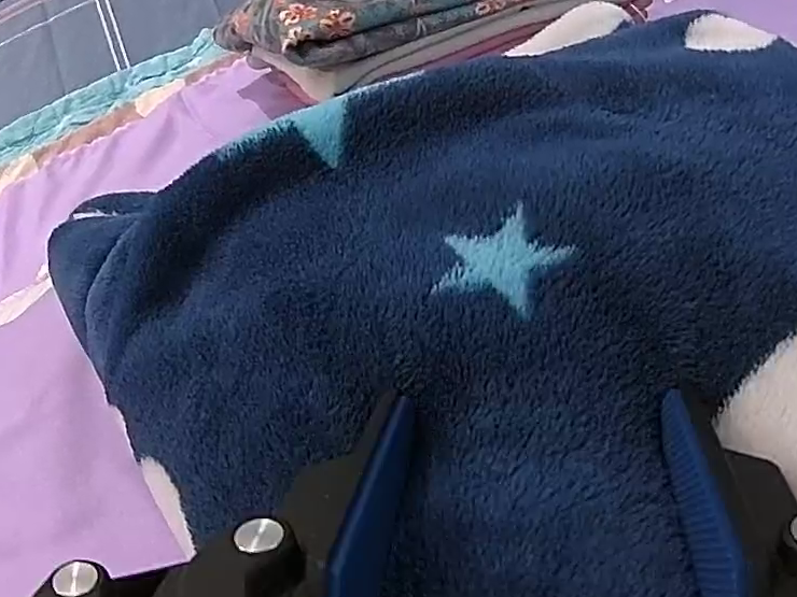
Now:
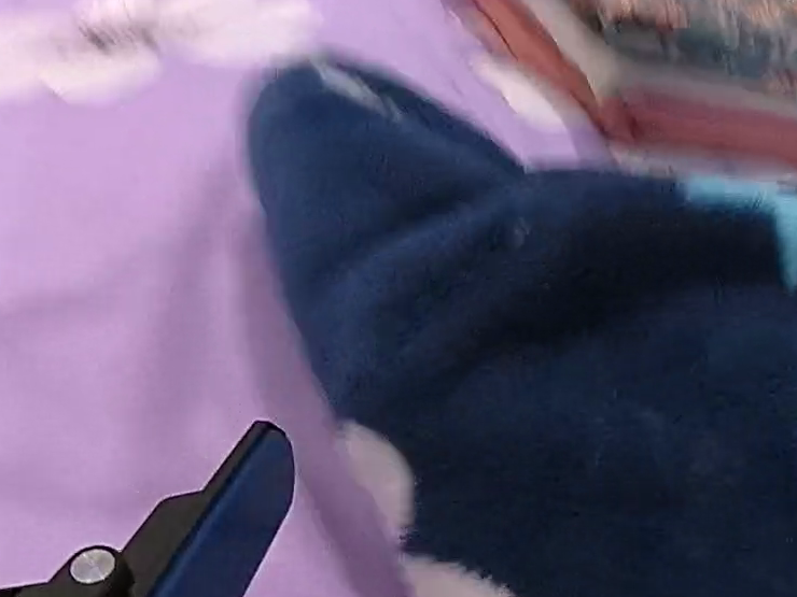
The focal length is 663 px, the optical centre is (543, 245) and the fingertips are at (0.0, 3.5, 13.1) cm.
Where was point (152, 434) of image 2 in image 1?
[75, 487]
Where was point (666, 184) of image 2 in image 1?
[214, 153]
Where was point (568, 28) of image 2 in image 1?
[304, 75]
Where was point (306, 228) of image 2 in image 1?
[71, 312]
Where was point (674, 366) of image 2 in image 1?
[237, 269]
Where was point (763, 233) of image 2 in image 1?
[289, 143]
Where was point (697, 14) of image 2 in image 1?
[361, 3]
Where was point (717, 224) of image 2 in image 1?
[249, 157]
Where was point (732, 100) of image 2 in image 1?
[457, 43]
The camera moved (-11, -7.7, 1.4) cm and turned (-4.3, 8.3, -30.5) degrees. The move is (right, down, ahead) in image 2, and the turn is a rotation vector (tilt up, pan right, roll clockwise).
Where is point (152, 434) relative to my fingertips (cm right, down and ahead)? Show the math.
Match in image 1: (75, 487)
Lens distortion: too large to triangulate
Depth: about 13.6 cm
Right of the camera: about -9.5 cm
Down from the camera: about 4.6 cm
From the fingertips = (right, down, depth) - fingertips = (-9.5, 4.6, 13.6) - (0.0, 3.5, 13.1) = (-9.5, 1.1, 0.5) cm
Would the fingertips close on that exact spot? no
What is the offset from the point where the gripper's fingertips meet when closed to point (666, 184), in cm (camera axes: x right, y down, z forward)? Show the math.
Match in image 1: (214, 153)
Lens distortion: large, but it mostly cancels out here
Without the rotation = (214, 153) rotated by (4.3, -8.3, 30.5) degrees = (199, -104)
Shift in x = 199 - 666 = -467 px
Pixels from centre = 199 - 543 = -344 px
Depth = (focal length * move right - pixels from centre * move ahead) / shift = (663 * (-11) - (-344) * 1.4) / (-467) = (-7293 - (-481.6)) / (-467) = -6811.4 / (-467) = 14.6 cm
Right of the camera = (x - centre x) * depth / focal length = (666 - 543) * 14.6 / 663 = 2.7 cm
Down from the camera = (y - centre y) * depth / focal length = (184 - 245) * 14.6 / 663 = -1.3 cm
From the fingertips = (right, down, depth) - fingertips = (2.7, -1.3, 14.6) - (0.0, 3.5, 13.1) = (2.7, -4.8, 1.5) cm
Would the fingertips close on that exact spot? no
